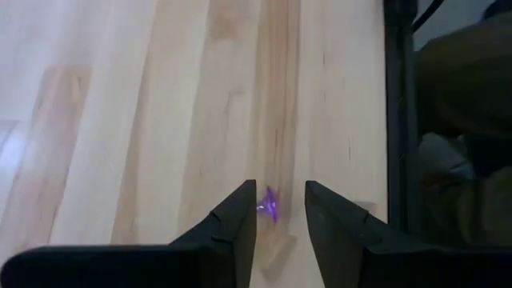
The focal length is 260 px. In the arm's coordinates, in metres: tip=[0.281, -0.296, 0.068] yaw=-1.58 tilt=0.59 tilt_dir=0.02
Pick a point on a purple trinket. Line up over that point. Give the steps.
Purple trinket: at (268, 205)
Spot straight below the gripper: (275, 198)
Offset right in the image ≈ -0.005 m
Offset up in the image ≈ -0.005 m
Image right, in the arm's axes = (cos(yaw), sin(yaw)) = (cos(-1.58), sin(-1.58)) = (-0.009, -1.000)
Image up, in the arm's axes = (-sin(yaw), cos(yaw)) = (1.000, -0.009)
Move = offset right × image right + offset up × image up = -0.005 × (-0.009, -1.000) + (-0.005) × (1.000, -0.009) = (-0.005, 0.005) m
New position = tip + move = (0.281, -0.296) + (-0.005, 0.005) = (0.276, -0.291) m
Length of the move = √((-0.005)² + 0.005²) = 0.007 m
Lined up before moving (within 0.02 m)? 0.007 < 0.02, so yes
